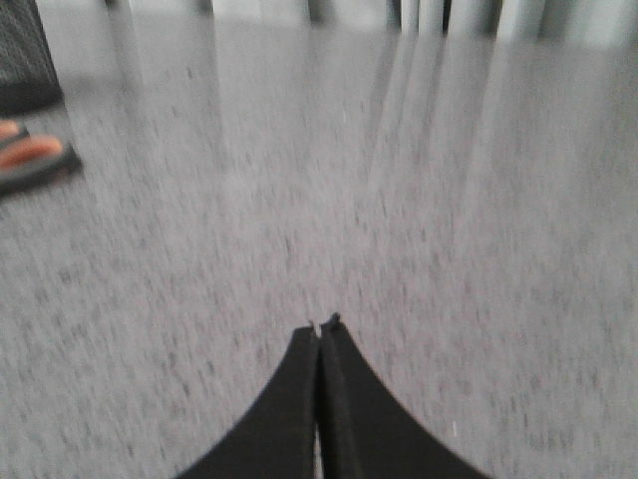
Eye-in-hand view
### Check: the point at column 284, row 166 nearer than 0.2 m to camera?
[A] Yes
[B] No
[B]

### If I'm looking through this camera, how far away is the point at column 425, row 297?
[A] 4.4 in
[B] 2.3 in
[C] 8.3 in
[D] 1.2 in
[C]

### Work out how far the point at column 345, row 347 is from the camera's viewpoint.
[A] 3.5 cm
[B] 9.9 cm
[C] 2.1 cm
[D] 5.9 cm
[B]

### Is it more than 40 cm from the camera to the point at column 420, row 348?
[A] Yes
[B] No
[B]

